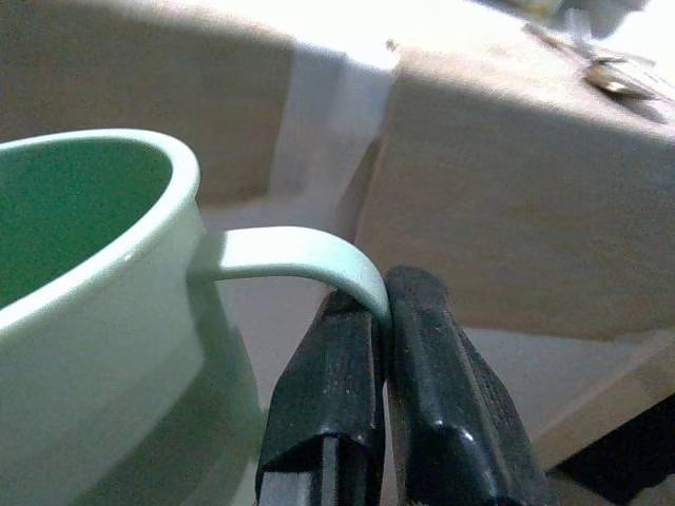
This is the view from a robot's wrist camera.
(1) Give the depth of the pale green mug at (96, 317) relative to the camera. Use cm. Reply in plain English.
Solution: Measured from the camera, the pale green mug at (96, 317) is 6.1 centimetres away.
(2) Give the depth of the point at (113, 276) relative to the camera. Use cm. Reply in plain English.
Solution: Measured from the camera, the point at (113, 276) is 6.1 centimetres away.
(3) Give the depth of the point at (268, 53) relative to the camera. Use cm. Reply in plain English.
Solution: Measured from the camera, the point at (268, 53) is 18.0 centimetres away.
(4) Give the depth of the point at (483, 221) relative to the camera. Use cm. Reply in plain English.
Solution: Measured from the camera, the point at (483, 221) is 26.8 centimetres away.
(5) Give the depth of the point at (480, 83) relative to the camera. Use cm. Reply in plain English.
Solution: Measured from the camera, the point at (480, 83) is 20.5 centimetres away.
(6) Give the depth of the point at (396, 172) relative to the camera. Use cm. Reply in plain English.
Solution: Measured from the camera, the point at (396, 172) is 23.2 centimetres away.
